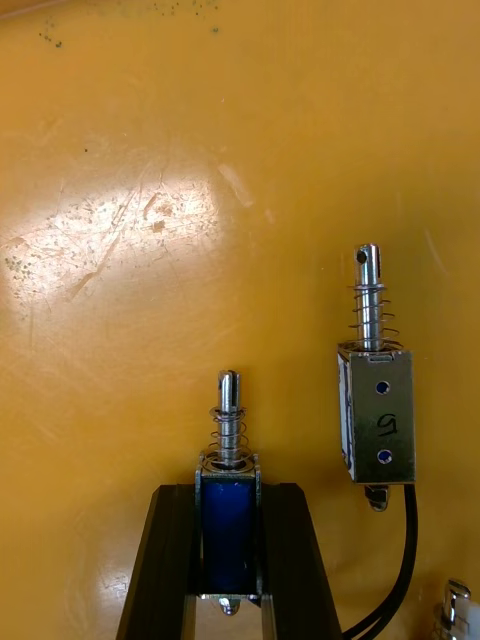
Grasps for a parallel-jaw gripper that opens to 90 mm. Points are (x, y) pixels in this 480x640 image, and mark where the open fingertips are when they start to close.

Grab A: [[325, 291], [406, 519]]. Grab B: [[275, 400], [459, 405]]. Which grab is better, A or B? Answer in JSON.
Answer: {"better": "B", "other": "blocked"}

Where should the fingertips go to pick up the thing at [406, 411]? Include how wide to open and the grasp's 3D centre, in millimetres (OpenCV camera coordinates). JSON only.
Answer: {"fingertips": [[289, 361], [445, 355]], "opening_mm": 37, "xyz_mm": [33, 12, 95]}

